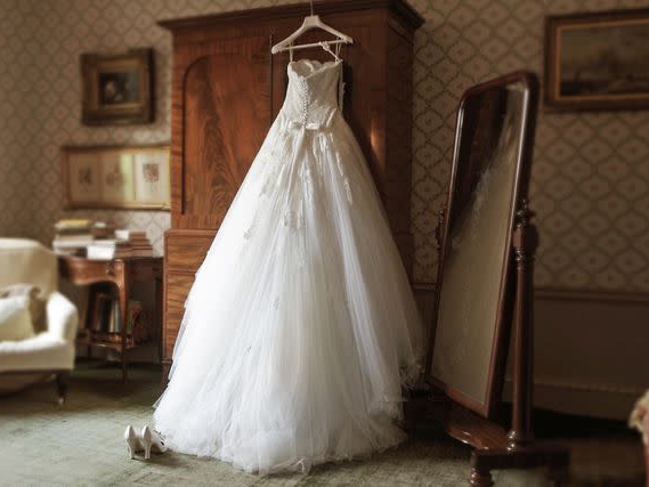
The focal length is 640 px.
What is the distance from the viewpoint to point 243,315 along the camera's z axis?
2455mm

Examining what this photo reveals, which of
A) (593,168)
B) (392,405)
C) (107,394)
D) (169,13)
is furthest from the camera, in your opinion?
(169,13)

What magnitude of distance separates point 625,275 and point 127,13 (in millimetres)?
2971

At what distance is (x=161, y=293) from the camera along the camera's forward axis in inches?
119

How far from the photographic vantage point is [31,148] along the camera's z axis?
1485mm

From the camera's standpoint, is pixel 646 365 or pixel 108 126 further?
pixel 108 126

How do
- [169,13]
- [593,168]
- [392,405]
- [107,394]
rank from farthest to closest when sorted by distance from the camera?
[169,13] → [593,168] → [392,405] → [107,394]

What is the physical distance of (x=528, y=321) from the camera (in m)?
2.08

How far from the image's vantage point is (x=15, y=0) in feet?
5.05

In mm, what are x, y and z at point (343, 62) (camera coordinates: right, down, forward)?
(83, -780, 2734)

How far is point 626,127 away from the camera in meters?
2.82

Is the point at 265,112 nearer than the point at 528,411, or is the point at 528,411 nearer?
the point at 528,411

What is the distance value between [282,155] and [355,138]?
32 centimetres

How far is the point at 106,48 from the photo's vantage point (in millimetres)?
3603

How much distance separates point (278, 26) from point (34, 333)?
203cm

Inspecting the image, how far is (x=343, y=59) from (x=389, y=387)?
1383mm

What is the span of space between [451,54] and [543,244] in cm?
101

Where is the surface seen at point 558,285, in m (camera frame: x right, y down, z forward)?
(1.07, 0.19, 2.93)

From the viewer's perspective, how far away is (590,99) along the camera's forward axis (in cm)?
284

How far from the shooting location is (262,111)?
290 centimetres

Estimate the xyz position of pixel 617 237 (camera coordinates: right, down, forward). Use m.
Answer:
(1.31, -0.03, 2.85)

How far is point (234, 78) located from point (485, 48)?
119 cm

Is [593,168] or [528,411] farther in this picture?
[593,168]
